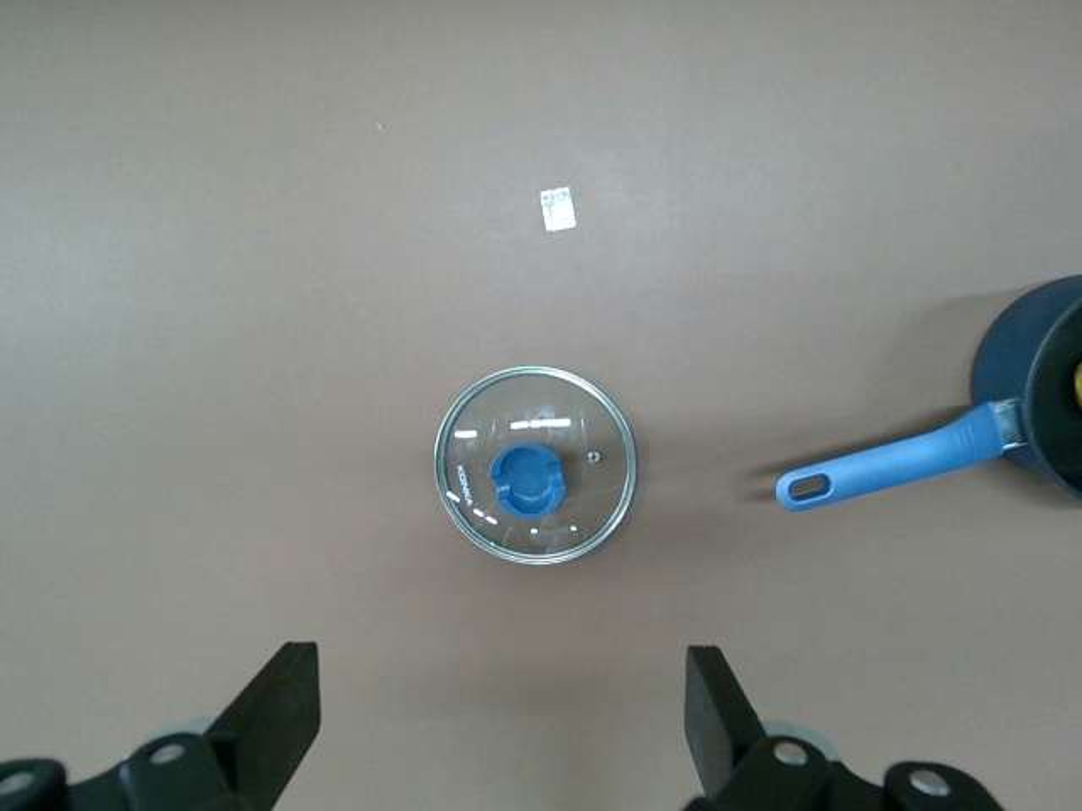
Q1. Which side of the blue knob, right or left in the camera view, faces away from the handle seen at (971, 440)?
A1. left

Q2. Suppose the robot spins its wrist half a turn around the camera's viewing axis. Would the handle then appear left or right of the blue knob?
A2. left

